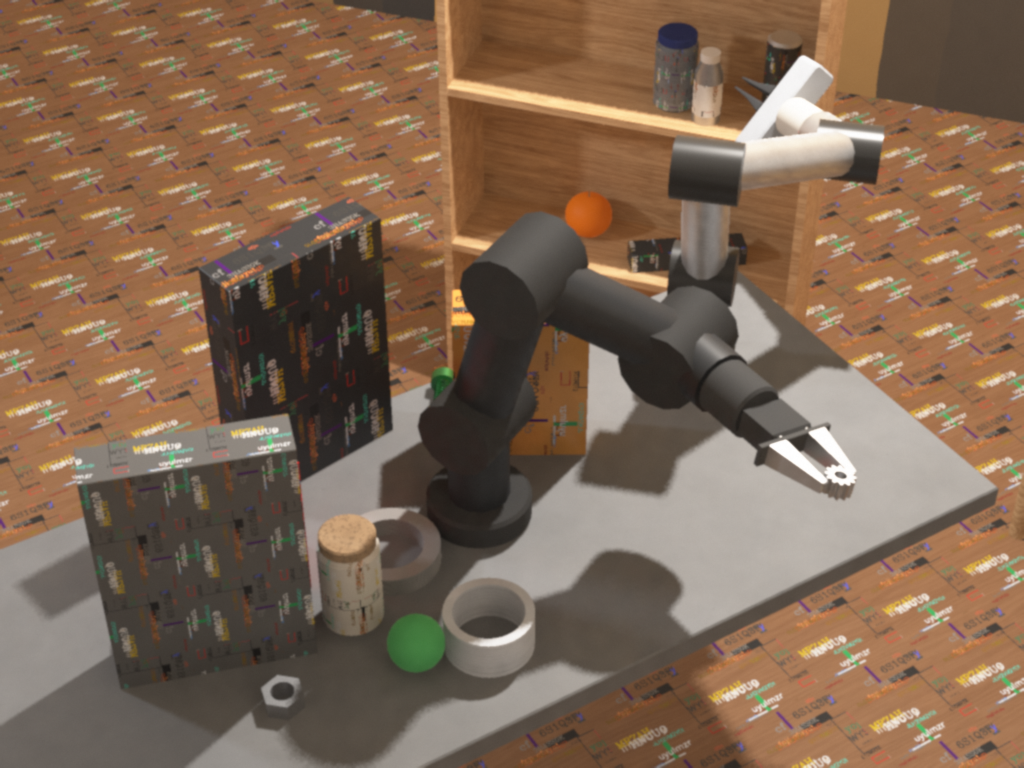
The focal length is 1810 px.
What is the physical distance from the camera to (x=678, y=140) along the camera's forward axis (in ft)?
6.504

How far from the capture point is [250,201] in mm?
3733

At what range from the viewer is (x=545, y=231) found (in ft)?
5.807

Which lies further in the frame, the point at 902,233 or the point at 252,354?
the point at 902,233

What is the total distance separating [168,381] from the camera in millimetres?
3290

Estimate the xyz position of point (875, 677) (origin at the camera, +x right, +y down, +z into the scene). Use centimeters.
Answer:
(55.2, 44.6, 275.0)

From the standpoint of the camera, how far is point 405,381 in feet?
10.790

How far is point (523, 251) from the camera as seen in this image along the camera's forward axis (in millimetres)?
1744

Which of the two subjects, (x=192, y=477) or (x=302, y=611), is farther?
(x=302, y=611)

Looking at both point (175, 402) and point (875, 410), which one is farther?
point (175, 402)

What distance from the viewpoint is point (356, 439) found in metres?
2.111

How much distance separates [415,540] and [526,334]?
1.152 feet

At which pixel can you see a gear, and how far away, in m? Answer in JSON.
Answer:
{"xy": [839, 482], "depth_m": 1.704}

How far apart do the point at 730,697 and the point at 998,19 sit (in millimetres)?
1808

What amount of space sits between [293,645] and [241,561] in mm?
139

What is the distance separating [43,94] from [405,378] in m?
1.314

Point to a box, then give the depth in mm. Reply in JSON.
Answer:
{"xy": [305, 332], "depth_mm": 1961}

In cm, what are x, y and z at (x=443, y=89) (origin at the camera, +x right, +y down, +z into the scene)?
(-10.9, -46.9, 288.5)

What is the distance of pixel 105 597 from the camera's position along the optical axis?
5.767 feet
